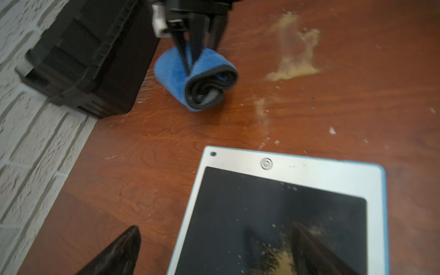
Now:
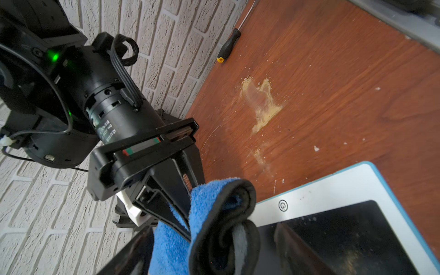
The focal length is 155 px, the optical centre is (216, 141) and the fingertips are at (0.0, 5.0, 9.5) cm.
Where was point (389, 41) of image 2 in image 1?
out of view
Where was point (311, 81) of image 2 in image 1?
[369, 63]
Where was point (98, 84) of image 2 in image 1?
out of view
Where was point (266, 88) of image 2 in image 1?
[311, 40]
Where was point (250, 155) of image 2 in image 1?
[250, 99]
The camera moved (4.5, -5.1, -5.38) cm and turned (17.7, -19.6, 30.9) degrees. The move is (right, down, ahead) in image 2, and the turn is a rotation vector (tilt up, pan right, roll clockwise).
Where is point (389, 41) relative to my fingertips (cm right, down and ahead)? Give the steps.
In image 1: out of view, so can't triangulate
Depth by eye ≈ 13.8 cm
Right of the camera ≈ 15.4 cm
Down from the camera ≈ -8.4 cm
Offset = (right, down, depth) - fingertips = (15.4, -8.4, 13.8) - (0.0, 5.0, 9.5) = (15.4, -13.4, 4.3) cm
Between the fingers? no
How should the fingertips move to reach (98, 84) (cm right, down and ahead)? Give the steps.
In image 1: out of view, so can't triangulate
Depth by eye ≈ 14.8 cm
Right of the camera ≈ -11.3 cm
Down from the camera ≈ -5.1 cm
Offset = (right, down, depth) - fingertips = (-11.3, -5.1, 14.8) - (0.0, 5.0, 9.5) = (-11.3, -10.1, 5.3) cm
Between the fingers? no
